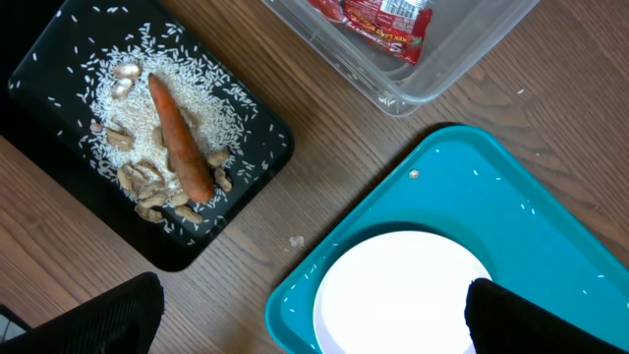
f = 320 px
To be in line with the white plate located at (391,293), the fingertips should slide 8 cm to the right.
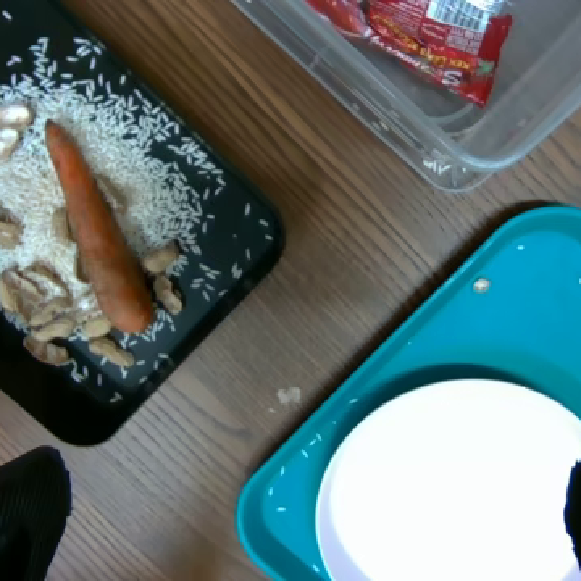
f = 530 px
To be in line with the red wrapper located at (444,34), the fingertips should slide 7 cm to the right.
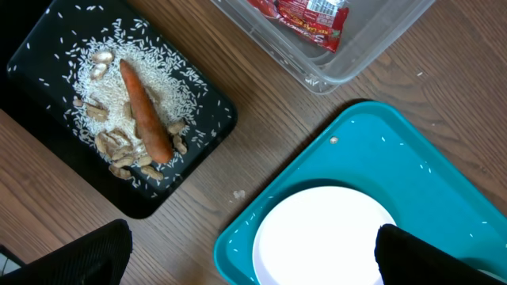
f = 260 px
To be in line with the orange carrot stick, the fingertips should slide 12 cm to the left.
